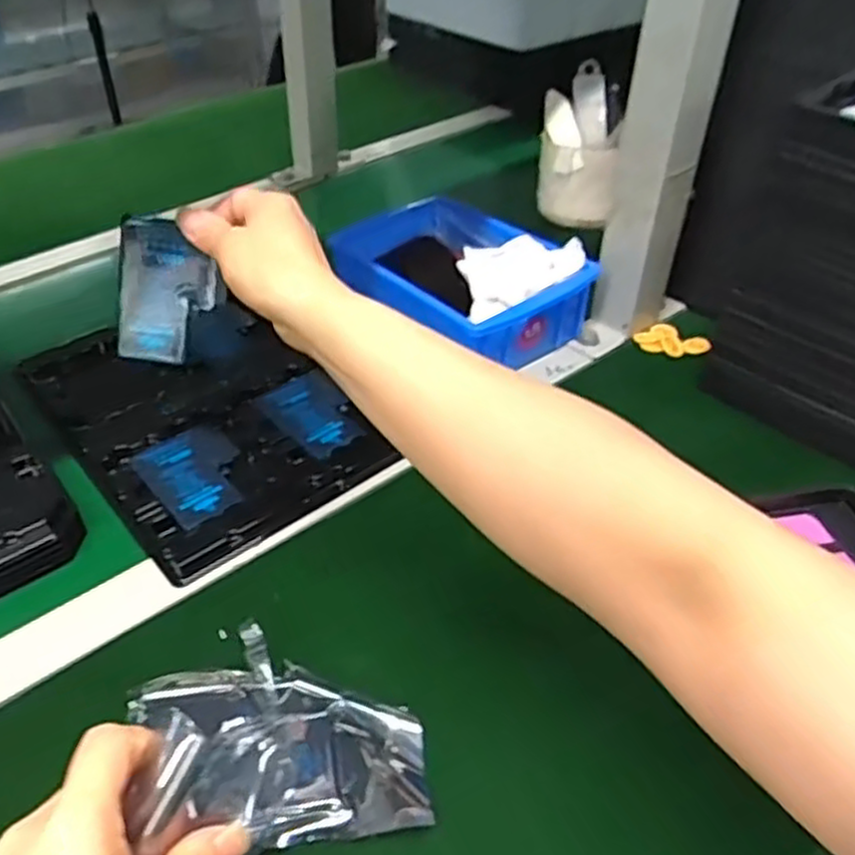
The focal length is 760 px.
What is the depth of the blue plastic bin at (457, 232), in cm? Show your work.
Endpoints: (334, 231), (577, 337)
Real size: about 22.8 cm
Apparent size = sqrt((577 - 334)^2 + (337 - 231)^2) = 265 px
Distance = focal length * real size / apparent size = 760 * 22.8 / 265 = 65.4 cm
